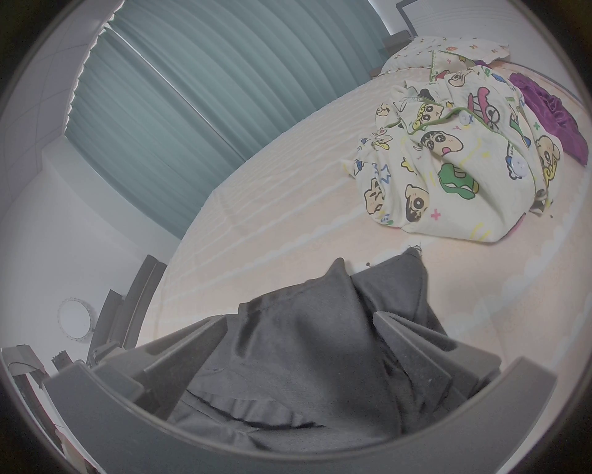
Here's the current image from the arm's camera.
1. Can you tell how far the point at column 301, row 218 is from the camera?
Approximately 25.2 cm
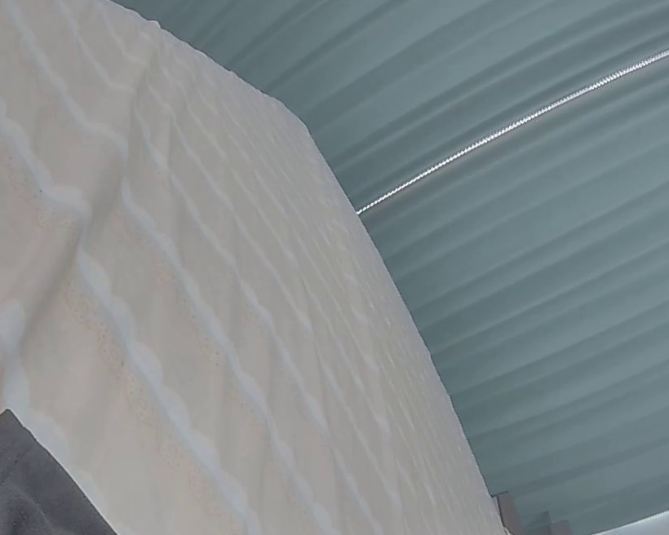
2. Can you tell how far the point at column 283, row 18 is from the camera?
Approximately 156.8 cm
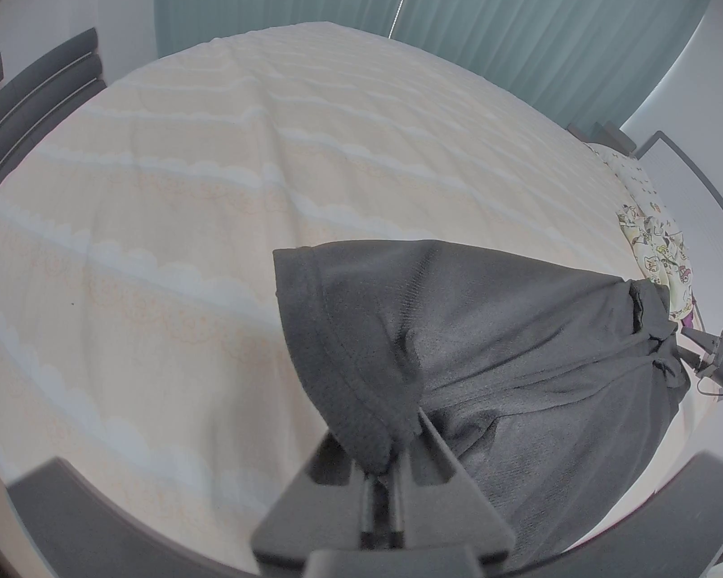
3. Can you tell how far the point at column 179, row 383 is from the camera?
Approximately 8.1 cm
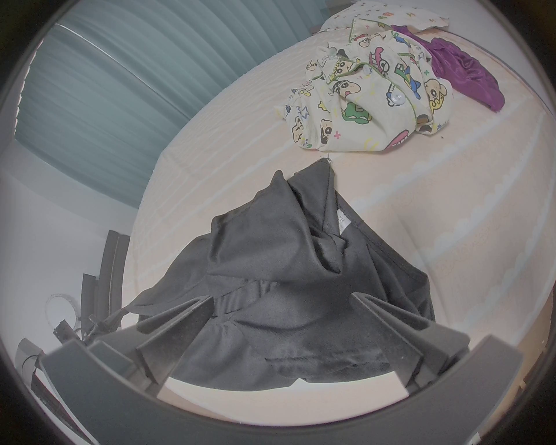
4. Can you tell how far the point at column 359, row 266 is from the camera?
Approximately 11.7 cm
